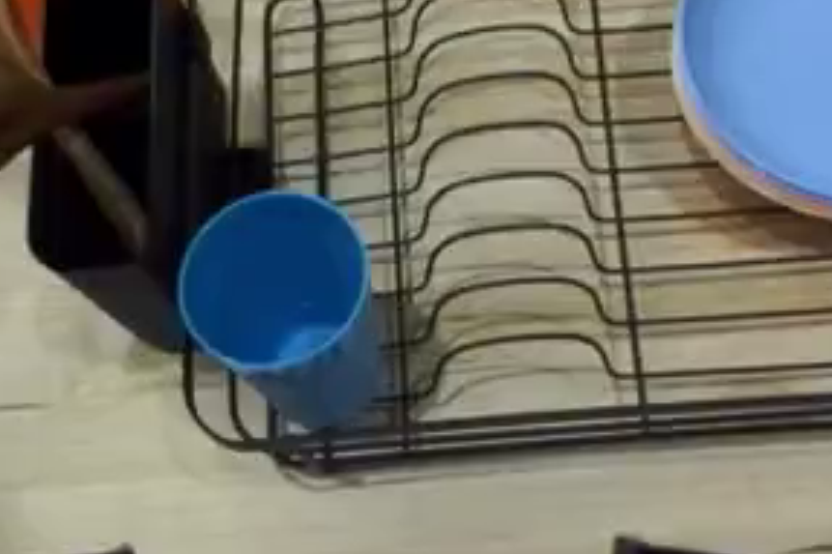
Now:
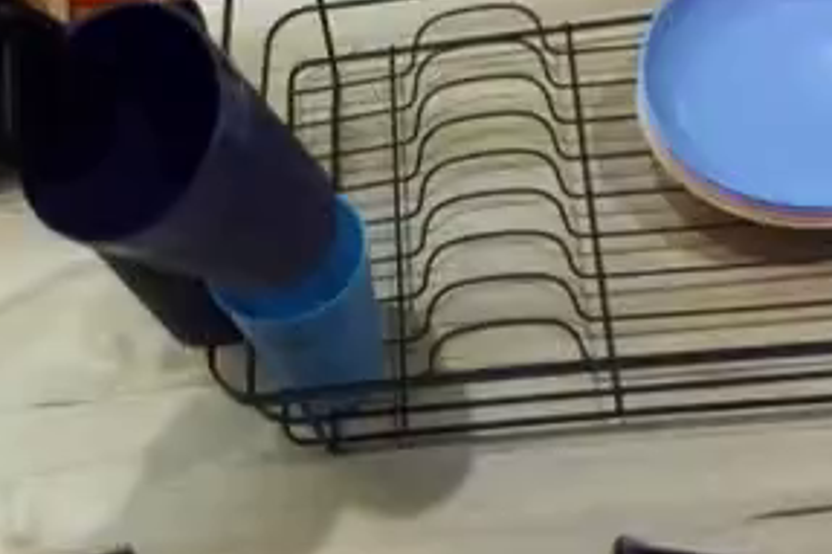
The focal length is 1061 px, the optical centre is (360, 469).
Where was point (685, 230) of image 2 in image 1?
[723, 214]
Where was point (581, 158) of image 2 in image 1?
[604, 123]
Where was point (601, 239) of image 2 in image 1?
[627, 225]
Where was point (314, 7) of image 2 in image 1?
out of view
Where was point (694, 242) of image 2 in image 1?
[732, 226]
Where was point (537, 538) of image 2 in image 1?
out of view
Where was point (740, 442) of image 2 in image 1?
[777, 466]
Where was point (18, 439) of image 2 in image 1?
out of view
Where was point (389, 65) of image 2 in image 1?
out of view
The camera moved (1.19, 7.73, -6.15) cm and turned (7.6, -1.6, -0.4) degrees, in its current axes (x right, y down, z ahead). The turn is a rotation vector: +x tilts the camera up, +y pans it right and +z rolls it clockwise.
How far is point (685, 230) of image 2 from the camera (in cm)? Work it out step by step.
Match in image 1: (723, 214)
Lens distortion: small
Corrected for the turn = (723, 214) rotated by (-7.6, 1.6, 0.4) degrees = (749, 360)
Disparity in y = 360 - 230 = 130 px
Pixels from centre = 360 - 469 = -109 px
Depth = (focal length · move down - pixels from centre · move ahead) / disparity = (1061 · 7.73 - (-109) · (-6.15)) / 130 = (8201.53 - 670.35) / 130 = 7531.18 / 130 = 57.9 cm
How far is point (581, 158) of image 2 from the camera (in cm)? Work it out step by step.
Match in image 1: (604, 123)
Lens distortion: small
Corrected for the turn = (604, 123) rotated by (-7.6, 1.6, 0.4) degrees = (629, 273)
Disparity in y = 273 - 158 = 115 px
Pixels from centre = 273 - 469 = -196 px
Depth = (focal length · move down - pixels from centre · move ahead) / disparity = (1061 · 7.73 - (-196) · (-6.15)) / 115 = (8201.53 - 1205.4) / 115 = 6996.13 / 115 = 60.8 cm
